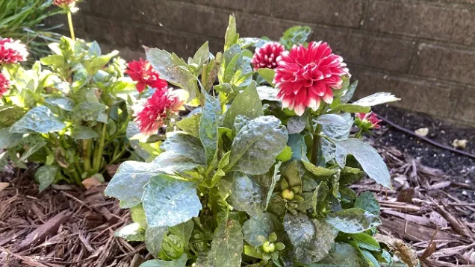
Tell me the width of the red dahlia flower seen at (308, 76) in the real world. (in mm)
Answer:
roughly 74 millimetres
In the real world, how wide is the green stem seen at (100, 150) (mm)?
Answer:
About 9 millimetres, judging by the image.
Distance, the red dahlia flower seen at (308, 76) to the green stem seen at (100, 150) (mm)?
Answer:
I get 517 millimetres.
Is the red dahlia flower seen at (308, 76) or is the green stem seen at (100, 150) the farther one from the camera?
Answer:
the green stem
